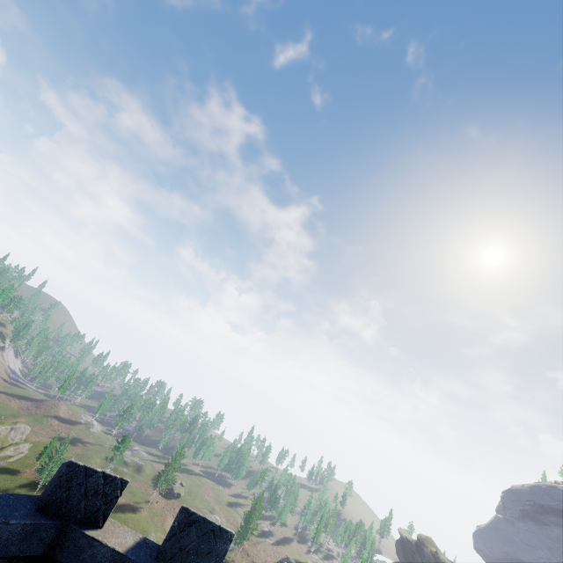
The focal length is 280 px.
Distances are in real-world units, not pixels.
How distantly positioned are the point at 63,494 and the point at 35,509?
1.61 feet

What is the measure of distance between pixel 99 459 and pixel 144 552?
323ft

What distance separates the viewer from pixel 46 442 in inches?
2859

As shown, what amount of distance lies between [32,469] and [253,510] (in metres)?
50.3

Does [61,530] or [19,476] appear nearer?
[61,530]

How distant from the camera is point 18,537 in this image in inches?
204

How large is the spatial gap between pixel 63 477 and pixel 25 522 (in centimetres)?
78

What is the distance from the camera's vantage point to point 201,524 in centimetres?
630

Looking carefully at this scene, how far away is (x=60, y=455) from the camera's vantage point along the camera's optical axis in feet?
183

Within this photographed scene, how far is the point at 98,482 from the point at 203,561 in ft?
9.38

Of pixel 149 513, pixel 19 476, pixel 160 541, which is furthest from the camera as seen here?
pixel 149 513

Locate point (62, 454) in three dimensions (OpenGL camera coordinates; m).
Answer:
(-43.18, -34.00, -55.38)

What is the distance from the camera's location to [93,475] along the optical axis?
6.13 meters

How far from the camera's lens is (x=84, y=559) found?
18.4ft

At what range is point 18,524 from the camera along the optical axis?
5.17 metres

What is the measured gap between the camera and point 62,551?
559cm

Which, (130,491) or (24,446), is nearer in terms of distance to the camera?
(24,446)

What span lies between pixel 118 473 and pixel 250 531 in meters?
38.6

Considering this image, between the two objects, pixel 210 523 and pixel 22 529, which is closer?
pixel 22 529

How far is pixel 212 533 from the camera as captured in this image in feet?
20.6

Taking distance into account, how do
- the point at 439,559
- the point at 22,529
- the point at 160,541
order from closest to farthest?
the point at 22,529, the point at 160,541, the point at 439,559

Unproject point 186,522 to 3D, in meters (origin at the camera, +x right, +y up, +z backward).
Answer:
(-2.13, -5.38, -6.27)

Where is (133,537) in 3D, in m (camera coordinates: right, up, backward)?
(-3.32, -5.75, -6.31)
